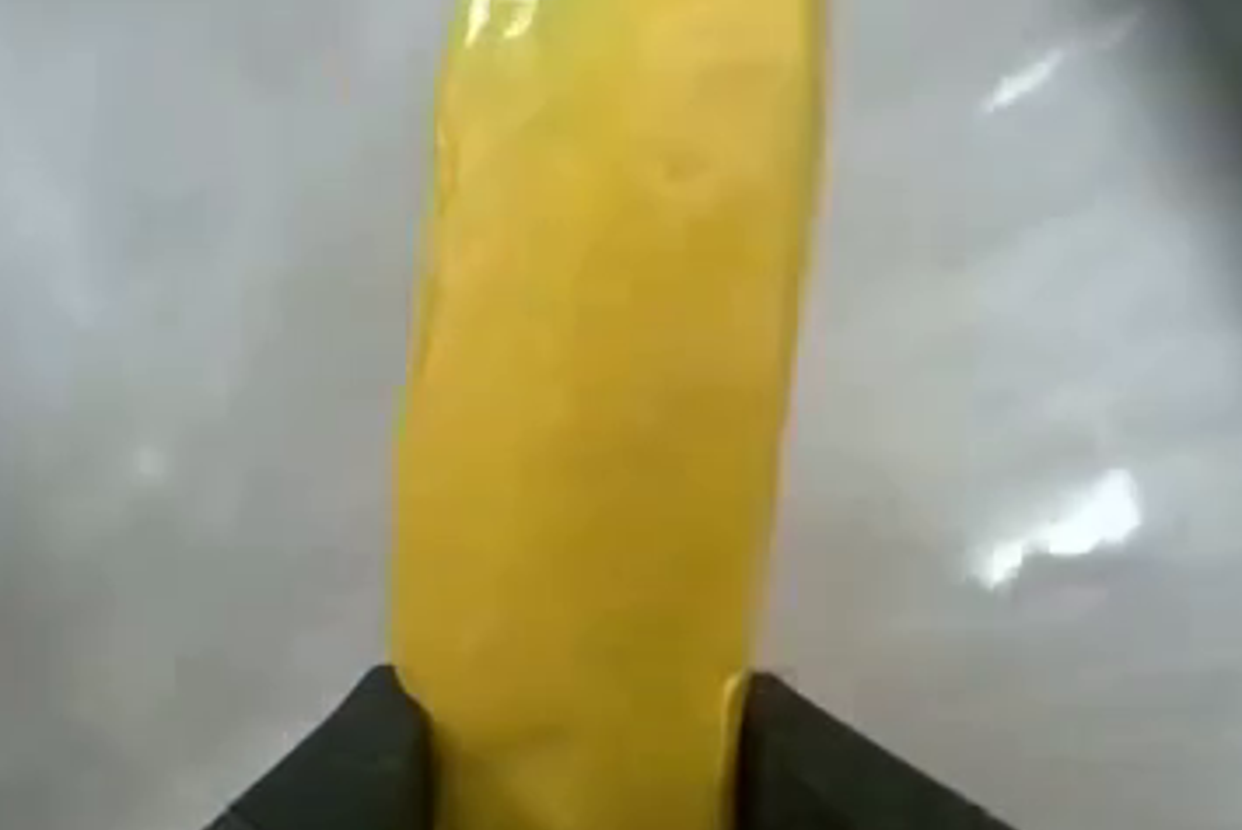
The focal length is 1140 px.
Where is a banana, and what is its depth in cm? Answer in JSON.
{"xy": [624, 407], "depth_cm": 8.3}
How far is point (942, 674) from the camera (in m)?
0.150
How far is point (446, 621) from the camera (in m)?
0.090
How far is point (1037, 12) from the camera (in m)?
0.141
